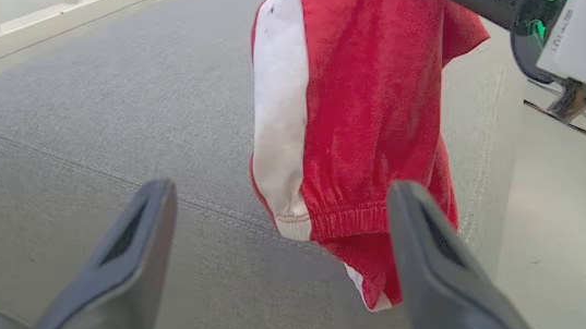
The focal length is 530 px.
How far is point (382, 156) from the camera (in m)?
0.255
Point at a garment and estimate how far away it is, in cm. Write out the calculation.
Pixel: (358, 34)
Edges: (255, 95), (439, 126)
Span in pixels = √((439 − 255)² + (126 − 95)²) = 187 px
True span ≈ 8.9 cm
Distance from the camera = focal length × true span / span in pixels = 530 × 8.9 / 187 = 25.2 cm
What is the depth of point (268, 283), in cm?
38.9
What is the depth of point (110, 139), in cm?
45.6
